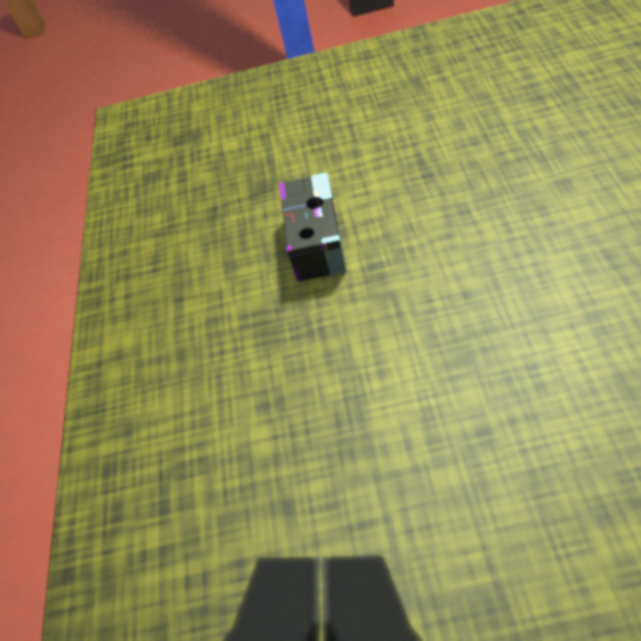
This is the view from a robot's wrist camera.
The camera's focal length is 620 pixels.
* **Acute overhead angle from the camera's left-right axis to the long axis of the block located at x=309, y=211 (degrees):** 83 deg
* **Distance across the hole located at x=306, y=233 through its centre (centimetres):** 1.0 cm
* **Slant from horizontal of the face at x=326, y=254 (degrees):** 90 deg
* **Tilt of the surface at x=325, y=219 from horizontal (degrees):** 0 deg
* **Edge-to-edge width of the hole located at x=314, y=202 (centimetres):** 1.2 cm
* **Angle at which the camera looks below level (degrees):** 52 deg
